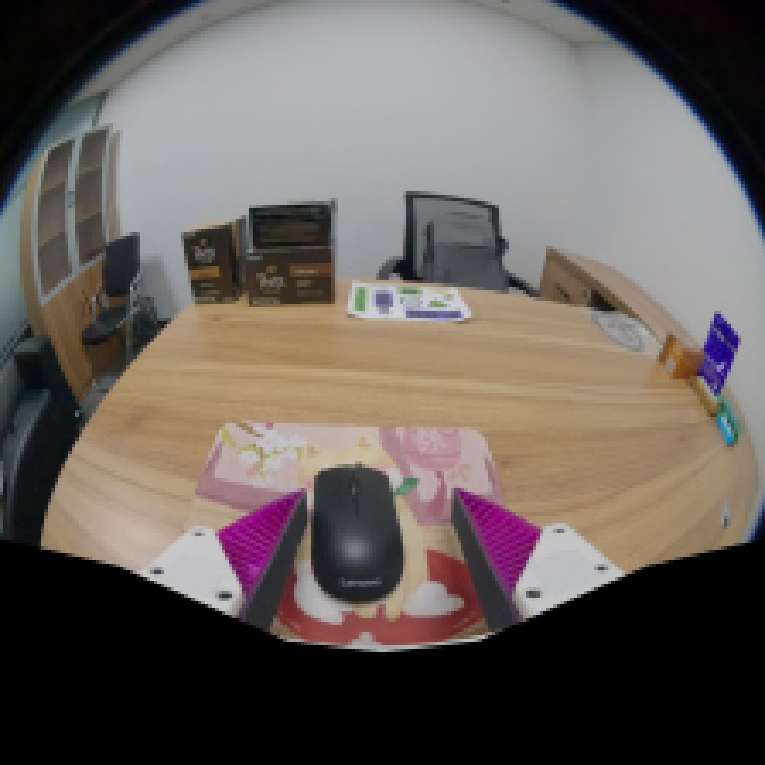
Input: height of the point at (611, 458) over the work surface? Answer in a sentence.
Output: It's 0.0 inches up.
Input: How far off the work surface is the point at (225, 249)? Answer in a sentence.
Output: Its height is 4.0 inches.
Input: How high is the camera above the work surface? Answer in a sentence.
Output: The camera is at 8.5 inches.
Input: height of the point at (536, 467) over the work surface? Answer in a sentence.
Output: Its height is 0.0 inches.
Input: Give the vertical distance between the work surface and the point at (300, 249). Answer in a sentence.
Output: It's 3.8 inches up.
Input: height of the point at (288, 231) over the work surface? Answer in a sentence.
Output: Its height is 4.9 inches.
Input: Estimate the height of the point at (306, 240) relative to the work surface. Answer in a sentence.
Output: It's 4.3 inches up.
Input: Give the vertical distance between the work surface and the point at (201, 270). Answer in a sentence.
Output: It's 2.8 inches up.
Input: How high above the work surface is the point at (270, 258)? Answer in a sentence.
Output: Its height is 3.3 inches.
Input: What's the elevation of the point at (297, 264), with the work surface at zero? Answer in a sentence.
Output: Its height is 2.8 inches.
